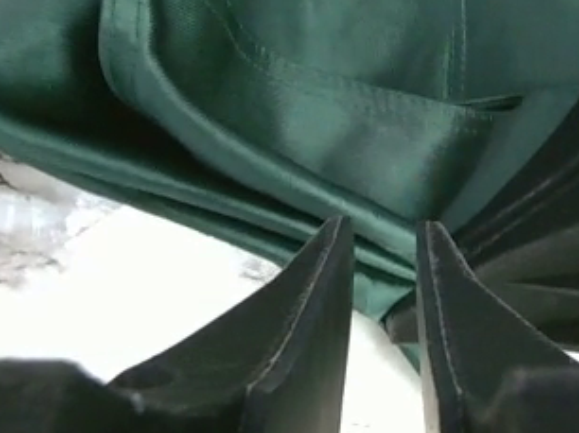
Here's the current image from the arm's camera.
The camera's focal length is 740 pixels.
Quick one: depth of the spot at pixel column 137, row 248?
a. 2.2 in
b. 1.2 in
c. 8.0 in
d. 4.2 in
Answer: c
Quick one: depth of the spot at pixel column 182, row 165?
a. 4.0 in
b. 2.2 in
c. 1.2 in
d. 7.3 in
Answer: d
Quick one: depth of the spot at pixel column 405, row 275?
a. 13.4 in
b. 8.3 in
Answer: b
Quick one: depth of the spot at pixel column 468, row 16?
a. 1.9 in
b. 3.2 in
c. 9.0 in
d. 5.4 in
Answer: c
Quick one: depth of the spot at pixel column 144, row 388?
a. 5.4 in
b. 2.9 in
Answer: b
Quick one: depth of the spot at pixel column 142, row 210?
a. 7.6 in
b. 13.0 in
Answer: a
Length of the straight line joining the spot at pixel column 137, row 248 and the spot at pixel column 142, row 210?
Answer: 0.6 in.
